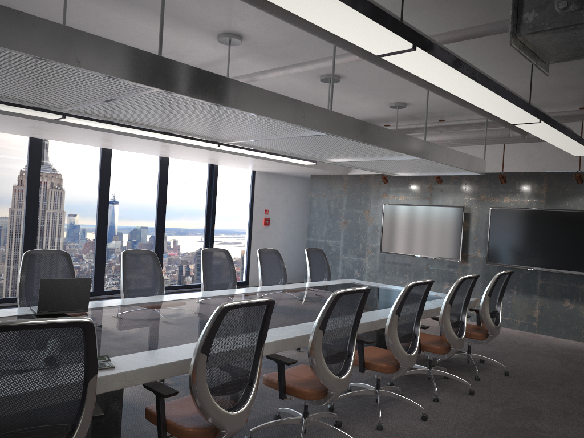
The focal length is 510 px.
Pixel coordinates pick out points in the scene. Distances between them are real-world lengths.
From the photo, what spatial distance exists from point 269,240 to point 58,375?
30.9ft

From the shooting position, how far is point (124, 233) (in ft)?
29.3

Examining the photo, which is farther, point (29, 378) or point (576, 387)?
point (576, 387)

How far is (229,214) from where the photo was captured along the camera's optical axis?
419 inches

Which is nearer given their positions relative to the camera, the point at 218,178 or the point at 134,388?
the point at 134,388

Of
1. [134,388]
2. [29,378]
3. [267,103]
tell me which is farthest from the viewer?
[134,388]

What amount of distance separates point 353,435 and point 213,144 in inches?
159

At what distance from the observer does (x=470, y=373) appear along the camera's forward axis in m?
5.56

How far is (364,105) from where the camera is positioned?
7.70 meters

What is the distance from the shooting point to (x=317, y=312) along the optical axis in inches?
181

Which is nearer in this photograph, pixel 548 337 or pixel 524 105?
pixel 524 105

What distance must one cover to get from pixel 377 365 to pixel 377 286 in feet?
8.89

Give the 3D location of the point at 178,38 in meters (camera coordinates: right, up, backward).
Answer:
(-1.16, 1.85, -5.18)

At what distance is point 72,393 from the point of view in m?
2.14

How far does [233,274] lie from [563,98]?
4838mm

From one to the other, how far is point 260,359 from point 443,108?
19.0ft

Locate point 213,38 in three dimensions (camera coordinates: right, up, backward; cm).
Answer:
(-80, 183, -511)

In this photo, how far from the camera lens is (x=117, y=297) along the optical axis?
8.78 m

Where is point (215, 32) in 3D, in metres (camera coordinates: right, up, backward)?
(-0.74, 1.82, -4.93)

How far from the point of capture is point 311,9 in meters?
2.07

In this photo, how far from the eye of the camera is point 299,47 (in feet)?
17.1

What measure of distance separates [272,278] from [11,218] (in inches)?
163

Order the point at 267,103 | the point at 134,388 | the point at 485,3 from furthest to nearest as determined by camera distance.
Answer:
the point at 134,388 > the point at 485,3 > the point at 267,103
